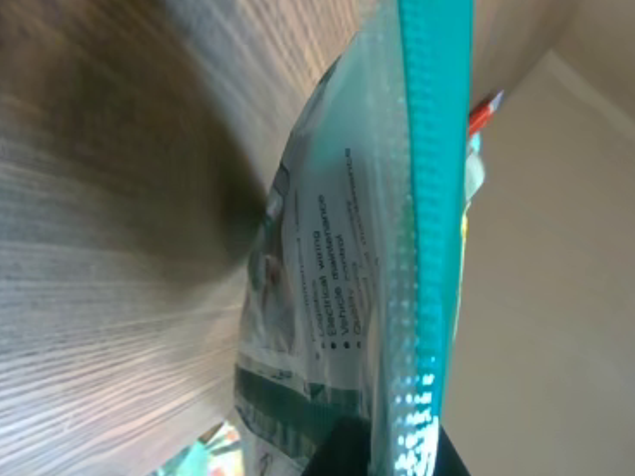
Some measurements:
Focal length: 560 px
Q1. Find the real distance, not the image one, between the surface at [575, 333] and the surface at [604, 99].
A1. roughly 14.1 inches

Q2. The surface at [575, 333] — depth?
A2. roughly 30.9 inches

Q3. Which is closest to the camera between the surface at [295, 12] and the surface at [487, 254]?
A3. the surface at [295, 12]

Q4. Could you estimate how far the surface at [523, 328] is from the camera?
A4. roughly 31.5 inches

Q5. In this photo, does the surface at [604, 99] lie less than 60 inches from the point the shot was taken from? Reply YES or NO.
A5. YES

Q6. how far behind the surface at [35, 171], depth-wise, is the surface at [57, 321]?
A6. roughly 2.5 inches

